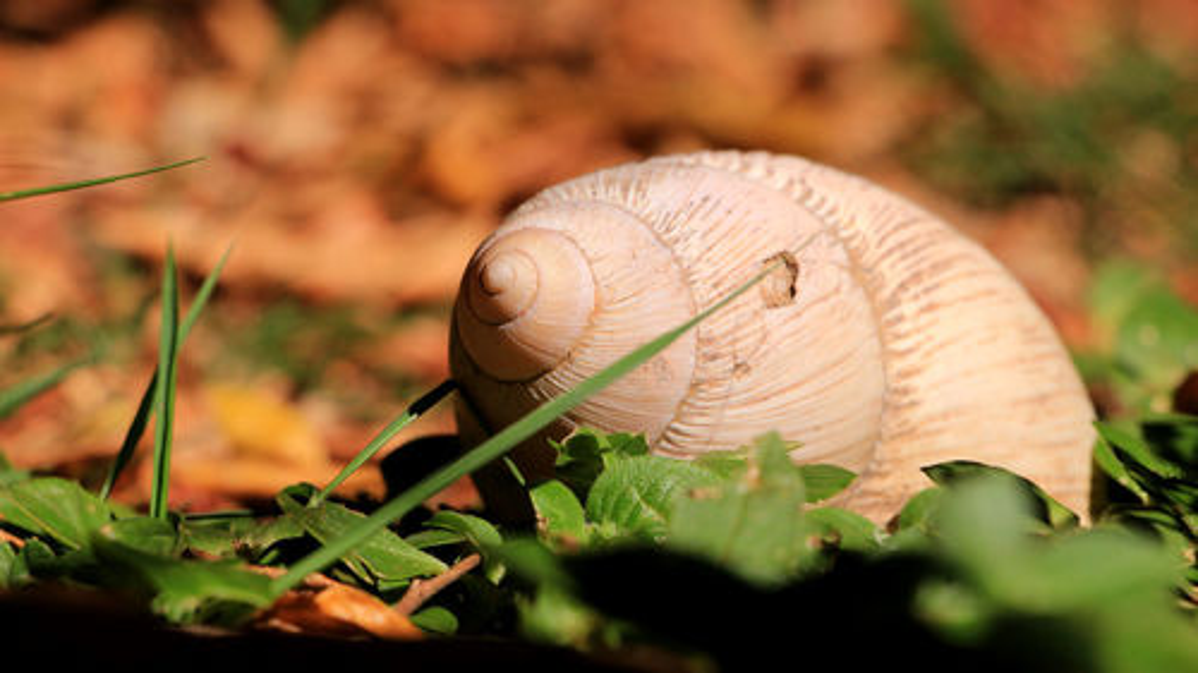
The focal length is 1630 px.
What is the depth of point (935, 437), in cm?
11.7
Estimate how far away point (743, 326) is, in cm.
11.3
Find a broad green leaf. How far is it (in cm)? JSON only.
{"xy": [188, 583], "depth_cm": 8.8}
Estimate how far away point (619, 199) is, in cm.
11.8
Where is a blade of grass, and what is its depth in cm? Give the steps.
Pixel: (497, 449)
Endpoints: (271, 587), (779, 262)
Size in the image = √((779 − 271)² + (587 − 262)²) = 603 px
True size ≈ 3.5 cm
Distance from the camera = focal length × true size ÷ size in the image = 1630 × 3.5 ÷ 603 = 9.5 cm
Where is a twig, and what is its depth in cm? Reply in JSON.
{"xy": [434, 585], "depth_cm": 9.9}
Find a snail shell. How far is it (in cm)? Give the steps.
Pixel: (777, 353)
Endpoints: (466, 276), (1079, 382)
Size in the image = √((1079 − 466)² + (382 − 276)²) = 622 px
True size ≈ 4.4 cm
Distance from the camera = focal length × true size ÷ size in the image = 1630 × 4.4 ÷ 622 = 11.5 cm
